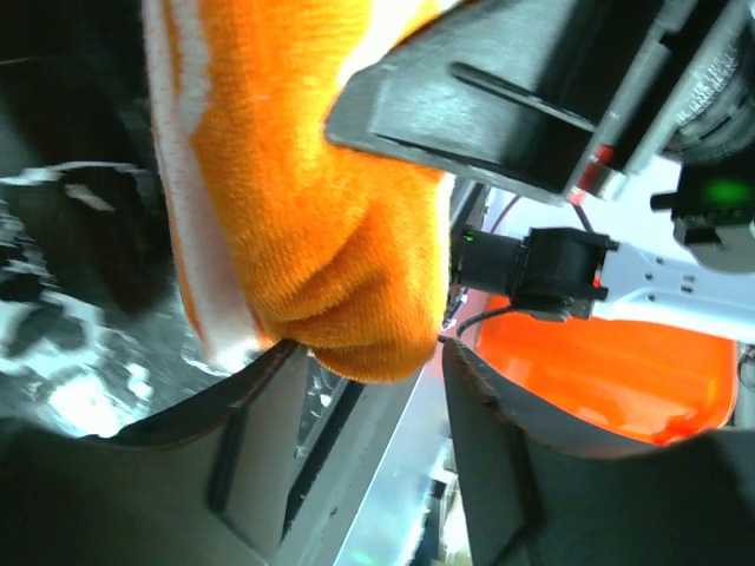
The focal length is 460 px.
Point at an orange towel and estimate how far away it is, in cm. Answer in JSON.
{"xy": [310, 242], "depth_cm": 11.0}
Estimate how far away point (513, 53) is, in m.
0.113
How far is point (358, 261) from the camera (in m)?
0.117
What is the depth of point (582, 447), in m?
0.062
